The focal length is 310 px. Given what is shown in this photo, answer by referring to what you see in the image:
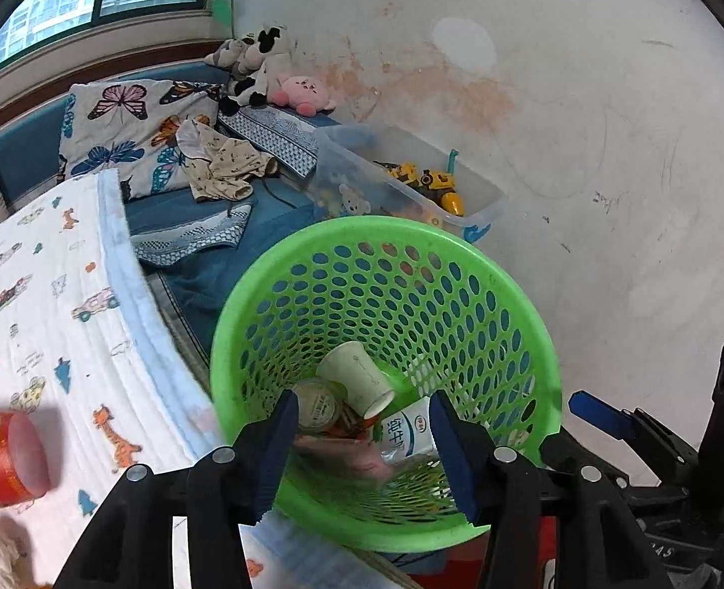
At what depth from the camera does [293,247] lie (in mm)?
239

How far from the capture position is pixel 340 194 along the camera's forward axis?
2.372 ft

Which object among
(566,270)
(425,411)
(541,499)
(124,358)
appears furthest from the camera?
(566,270)

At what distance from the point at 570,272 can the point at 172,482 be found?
0.873 metres

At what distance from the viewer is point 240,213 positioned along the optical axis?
0.745 m

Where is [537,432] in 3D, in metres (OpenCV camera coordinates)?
(0.139, 0.105, 0.196)

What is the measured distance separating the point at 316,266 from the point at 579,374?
895 mm

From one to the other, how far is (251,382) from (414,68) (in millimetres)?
897

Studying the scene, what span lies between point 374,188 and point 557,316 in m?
0.609

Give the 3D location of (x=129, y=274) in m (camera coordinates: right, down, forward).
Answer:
(-0.205, -0.022, 0.217)

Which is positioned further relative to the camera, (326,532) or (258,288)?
(258,288)

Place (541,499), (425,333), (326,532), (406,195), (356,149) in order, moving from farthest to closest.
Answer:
(356,149) > (406,195) > (425,333) > (326,532) > (541,499)

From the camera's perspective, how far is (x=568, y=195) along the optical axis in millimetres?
608

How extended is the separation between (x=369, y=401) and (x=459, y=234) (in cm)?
40.8

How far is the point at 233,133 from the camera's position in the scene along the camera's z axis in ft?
3.080

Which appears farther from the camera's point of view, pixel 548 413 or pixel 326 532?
pixel 548 413

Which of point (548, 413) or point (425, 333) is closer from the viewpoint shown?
point (548, 413)

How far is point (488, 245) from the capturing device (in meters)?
0.822

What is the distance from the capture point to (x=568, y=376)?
30.94 inches

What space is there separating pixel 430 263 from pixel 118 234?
1.076 ft

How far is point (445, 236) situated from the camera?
0.285 metres

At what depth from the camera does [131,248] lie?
23.6 centimetres

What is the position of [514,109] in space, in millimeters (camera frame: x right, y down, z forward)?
(373, -468, 597)
